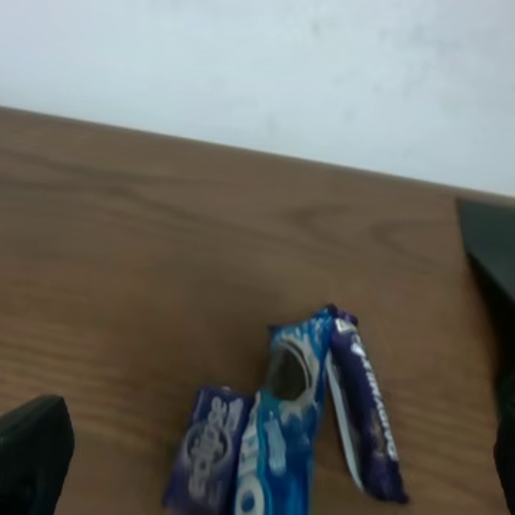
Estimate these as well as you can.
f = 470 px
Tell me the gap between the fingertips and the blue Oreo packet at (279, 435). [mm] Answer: Distance is 210 millimeters.
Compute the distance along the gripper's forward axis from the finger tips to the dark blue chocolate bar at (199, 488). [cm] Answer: Around 11.7 centimeters to go.
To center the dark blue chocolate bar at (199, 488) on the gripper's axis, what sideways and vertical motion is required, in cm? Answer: The gripper should go 4.9 centimeters to the left and 17.4 centimeters down.
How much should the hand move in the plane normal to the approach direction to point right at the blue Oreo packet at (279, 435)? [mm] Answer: The alignment correction needed for the blue Oreo packet at (279, 435) in the gripper frame is 1 millimeter to the left and 155 millimeters down.
